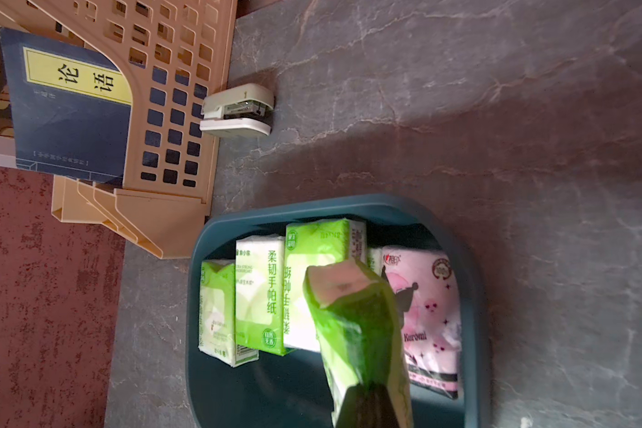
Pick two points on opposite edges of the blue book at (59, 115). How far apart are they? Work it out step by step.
Real span: about 12.9 cm
Opposite edges: (50, 172), (71, 45)
Span in pixels = sqrt((71 - 50)^2 + (172 - 45)^2) = 129 px
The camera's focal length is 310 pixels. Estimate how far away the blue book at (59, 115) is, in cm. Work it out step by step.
Depth = focal length * real span / span in pixels = 310 * 12.9 / 129 = 31.0 cm
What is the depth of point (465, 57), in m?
0.196
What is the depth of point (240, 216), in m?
0.222
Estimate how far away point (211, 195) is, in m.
0.378
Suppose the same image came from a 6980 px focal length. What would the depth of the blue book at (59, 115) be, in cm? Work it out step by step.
Depth = focal length * real span / span in pixels = 6980 * 12.9 / 129 = 698.0 cm
